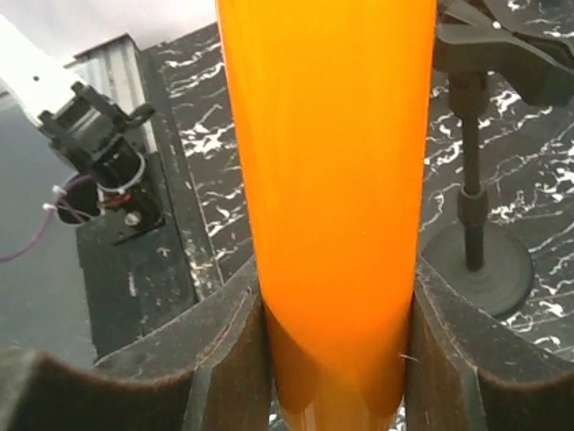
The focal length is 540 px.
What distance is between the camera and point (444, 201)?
1.856ft

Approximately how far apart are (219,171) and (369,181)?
613 mm

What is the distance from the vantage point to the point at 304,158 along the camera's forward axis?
8.1 centimetres

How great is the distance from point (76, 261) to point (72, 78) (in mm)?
220

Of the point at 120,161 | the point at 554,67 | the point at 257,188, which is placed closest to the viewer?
the point at 257,188

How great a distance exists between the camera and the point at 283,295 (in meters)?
0.10

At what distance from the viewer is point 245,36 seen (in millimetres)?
73

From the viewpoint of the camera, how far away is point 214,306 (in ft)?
0.34

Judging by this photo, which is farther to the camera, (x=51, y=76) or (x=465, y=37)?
(x=51, y=76)

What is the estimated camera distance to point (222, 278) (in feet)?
1.98

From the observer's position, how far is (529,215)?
52.7 centimetres

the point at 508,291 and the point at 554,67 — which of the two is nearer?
the point at 554,67

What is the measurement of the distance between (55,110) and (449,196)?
1.428 feet

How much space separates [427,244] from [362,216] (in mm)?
478

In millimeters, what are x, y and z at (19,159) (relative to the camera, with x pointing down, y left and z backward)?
(-82, 388, -817)

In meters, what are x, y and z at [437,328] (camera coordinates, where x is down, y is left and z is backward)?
(0.019, -0.025, -0.089)

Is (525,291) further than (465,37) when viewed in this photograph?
Yes

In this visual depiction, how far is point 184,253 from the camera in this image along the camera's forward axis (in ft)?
2.10

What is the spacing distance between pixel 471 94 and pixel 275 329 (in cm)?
24.5

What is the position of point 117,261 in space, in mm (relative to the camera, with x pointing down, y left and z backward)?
(54, 198, -658)

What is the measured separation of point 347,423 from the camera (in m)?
0.12

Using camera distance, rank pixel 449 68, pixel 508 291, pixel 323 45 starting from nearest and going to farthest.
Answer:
pixel 323 45 < pixel 449 68 < pixel 508 291

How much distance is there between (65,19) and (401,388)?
0.89m
